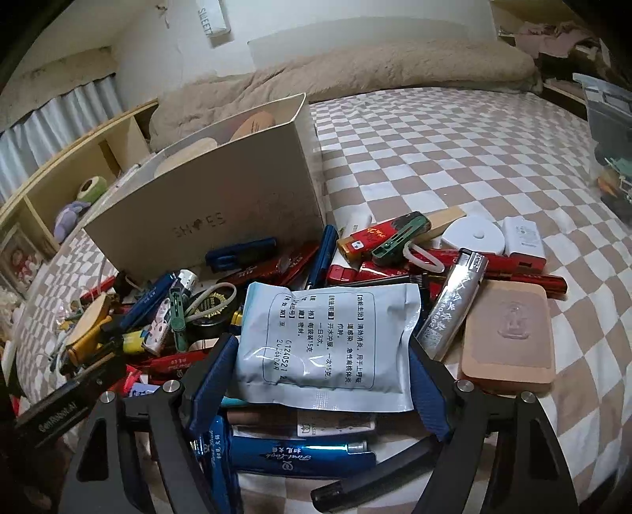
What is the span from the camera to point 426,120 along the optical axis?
0.428 meters

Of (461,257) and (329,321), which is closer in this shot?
(329,321)

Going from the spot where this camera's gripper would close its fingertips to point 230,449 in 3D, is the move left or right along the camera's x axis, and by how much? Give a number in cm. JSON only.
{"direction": "left", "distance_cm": 5.2}

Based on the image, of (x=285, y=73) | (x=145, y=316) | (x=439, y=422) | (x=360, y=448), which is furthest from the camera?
(x=285, y=73)

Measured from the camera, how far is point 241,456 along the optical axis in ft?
0.337

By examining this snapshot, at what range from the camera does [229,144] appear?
0.162 m

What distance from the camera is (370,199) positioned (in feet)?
0.839

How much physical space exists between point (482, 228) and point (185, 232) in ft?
0.916

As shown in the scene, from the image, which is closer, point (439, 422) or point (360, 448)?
point (439, 422)

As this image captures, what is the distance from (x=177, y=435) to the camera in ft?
0.153

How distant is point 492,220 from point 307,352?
21.3 centimetres

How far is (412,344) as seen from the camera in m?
0.097

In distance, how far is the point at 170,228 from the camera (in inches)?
8.51

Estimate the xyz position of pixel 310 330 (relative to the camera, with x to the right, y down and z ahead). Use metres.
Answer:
(-0.004, 0.026, 0.107)

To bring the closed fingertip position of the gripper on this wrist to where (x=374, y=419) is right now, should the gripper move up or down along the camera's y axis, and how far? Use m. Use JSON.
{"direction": "down", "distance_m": 0.033}

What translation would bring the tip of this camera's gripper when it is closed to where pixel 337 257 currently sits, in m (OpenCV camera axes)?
(0.014, -0.047, 0.061)

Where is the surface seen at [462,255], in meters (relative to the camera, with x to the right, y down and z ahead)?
(0.093, -0.011, 0.138)

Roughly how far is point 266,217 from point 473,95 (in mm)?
912

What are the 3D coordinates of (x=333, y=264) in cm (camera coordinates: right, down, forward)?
(1.2, -0.6, 18.8)

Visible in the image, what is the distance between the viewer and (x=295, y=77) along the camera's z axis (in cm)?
77.0

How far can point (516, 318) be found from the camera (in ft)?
0.363

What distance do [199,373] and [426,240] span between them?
188 millimetres

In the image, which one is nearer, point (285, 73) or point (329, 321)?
point (329, 321)

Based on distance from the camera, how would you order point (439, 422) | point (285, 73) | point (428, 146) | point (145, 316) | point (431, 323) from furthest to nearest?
point (285, 73) → point (428, 146) → point (145, 316) → point (431, 323) → point (439, 422)

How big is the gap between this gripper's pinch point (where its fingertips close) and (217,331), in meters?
0.085

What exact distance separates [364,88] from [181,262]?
909 millimetres

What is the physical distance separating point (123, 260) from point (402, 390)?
1.114 feet
